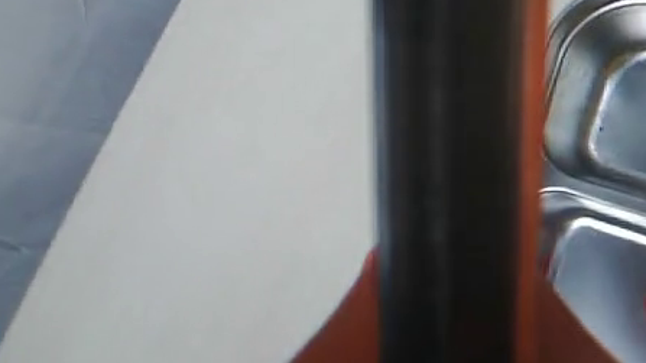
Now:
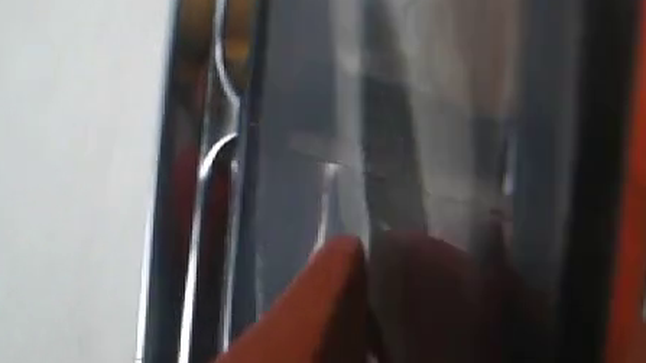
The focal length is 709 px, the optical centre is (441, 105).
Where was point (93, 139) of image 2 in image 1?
[334, 217]
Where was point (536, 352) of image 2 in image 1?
on the gripper
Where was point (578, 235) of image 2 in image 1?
on the gripper
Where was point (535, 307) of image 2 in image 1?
on the gripper
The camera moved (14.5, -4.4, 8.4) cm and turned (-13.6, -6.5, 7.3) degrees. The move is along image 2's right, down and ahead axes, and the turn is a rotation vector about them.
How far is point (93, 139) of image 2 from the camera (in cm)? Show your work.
Match in image 1: (334, 217)
Lens distortion: small
Without the rotation = (334, 217) rotated by (13.6, 6.5, -7.3) degrees = (420, 55)
Shift in x = 420 - 93 = 327 px
Pixels from centre = 420 - 441 = -21 px
Depth = (focal length · move right - pixels from centre · move ahead) / shift = (709 · 14.5 - (-21) · 8.4) / 327 = (10280.5 - (-176.4)) / 327 = 10456.9 / 327 = 32.0 cm
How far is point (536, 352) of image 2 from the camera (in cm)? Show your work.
Match in image 1: it moves with the camera, so can't triangulate
Depth by eye ≈ 7.0 cm
